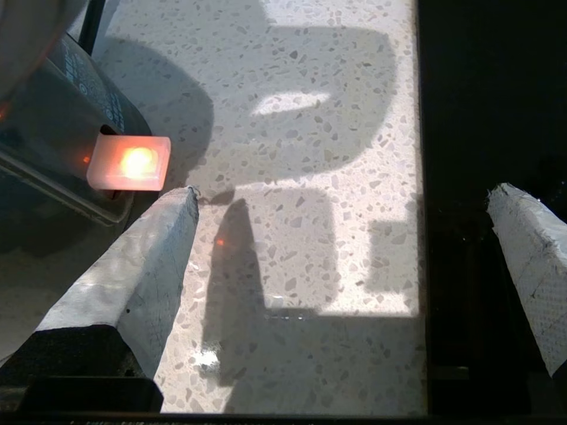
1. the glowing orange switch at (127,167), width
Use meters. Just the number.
0.024
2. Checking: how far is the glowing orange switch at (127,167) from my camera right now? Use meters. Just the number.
0.117
